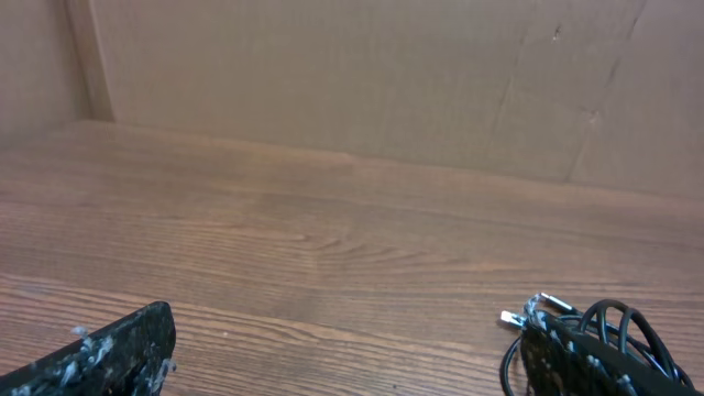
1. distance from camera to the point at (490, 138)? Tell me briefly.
In this image, the depth of the point at (490, 138) is roughly 0.590m.
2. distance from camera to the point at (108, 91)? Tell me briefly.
In this image, the depth of the point at (108, 91) is roughly 0.624m.
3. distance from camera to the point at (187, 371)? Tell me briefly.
In this image, the depth of the point at (187, 371) is roughly 0.255m.
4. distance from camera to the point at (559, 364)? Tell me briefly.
In this image, the depth of the point at (559, 364) is roughly 0.079m.
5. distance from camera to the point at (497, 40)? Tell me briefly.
In this image, the depth of the point at (497, 40) is roughly 0.518m.
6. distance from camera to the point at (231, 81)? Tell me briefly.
In this image, the depth of the point at (231, 81) is roughly 0.590m.
